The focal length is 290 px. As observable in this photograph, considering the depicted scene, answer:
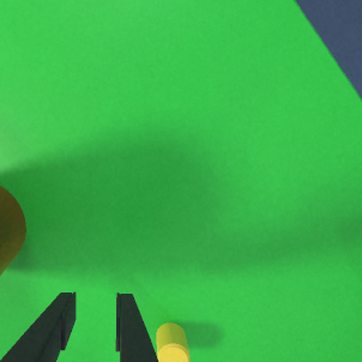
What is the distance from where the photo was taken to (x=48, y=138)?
0.16 meters

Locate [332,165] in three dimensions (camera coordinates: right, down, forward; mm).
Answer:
(79, -7, 187)

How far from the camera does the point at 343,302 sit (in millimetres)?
197

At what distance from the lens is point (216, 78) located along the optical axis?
0.17 metres

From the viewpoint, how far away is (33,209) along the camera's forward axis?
0.547 feet

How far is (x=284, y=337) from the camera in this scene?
19.6 centimetres

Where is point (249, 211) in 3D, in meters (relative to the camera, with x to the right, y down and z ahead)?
(0.037, 0.019, 0.184)

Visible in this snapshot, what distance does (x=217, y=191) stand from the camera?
0.18m

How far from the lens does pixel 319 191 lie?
0.19m

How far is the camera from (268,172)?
0.600 feet

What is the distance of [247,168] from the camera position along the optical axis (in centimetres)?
18.1
